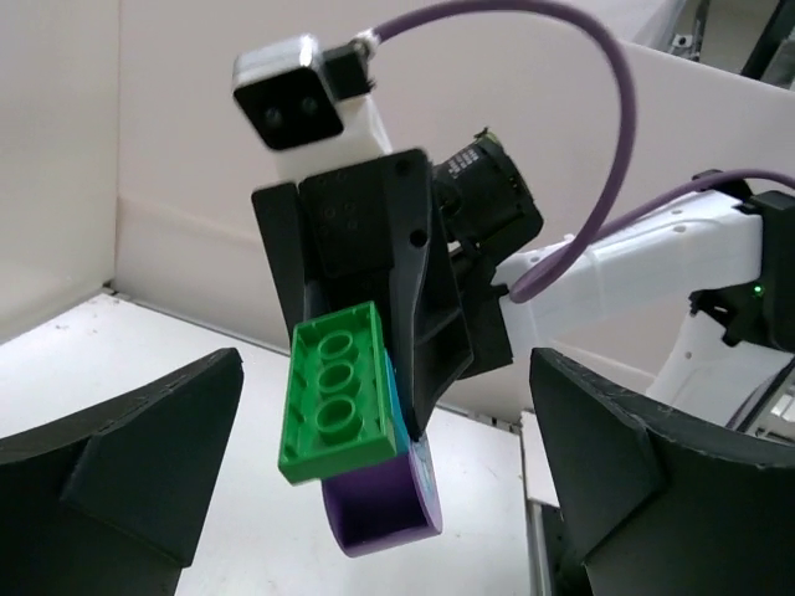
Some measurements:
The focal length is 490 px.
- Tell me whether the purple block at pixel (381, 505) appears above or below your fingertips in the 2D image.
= below
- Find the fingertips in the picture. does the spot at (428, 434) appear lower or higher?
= lower
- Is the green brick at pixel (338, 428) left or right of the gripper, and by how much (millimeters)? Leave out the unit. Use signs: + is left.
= 12
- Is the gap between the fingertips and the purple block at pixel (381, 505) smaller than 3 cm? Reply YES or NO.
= NO
